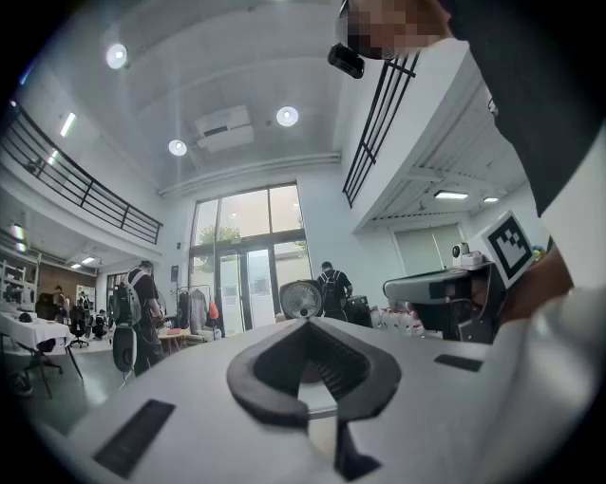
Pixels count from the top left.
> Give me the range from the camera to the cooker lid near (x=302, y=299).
approximately 0.83 m
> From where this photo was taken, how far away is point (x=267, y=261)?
approximately 3.62 m
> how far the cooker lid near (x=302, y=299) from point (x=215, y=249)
approximately 3.77 m
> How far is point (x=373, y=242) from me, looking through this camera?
approximately 3.41 m
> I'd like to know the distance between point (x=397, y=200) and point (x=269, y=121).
approximately 3.71 m
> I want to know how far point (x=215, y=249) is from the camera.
approximately 3.68 m
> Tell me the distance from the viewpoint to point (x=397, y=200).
approximately 2.66 m
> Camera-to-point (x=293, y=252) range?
approximately 3.69 m
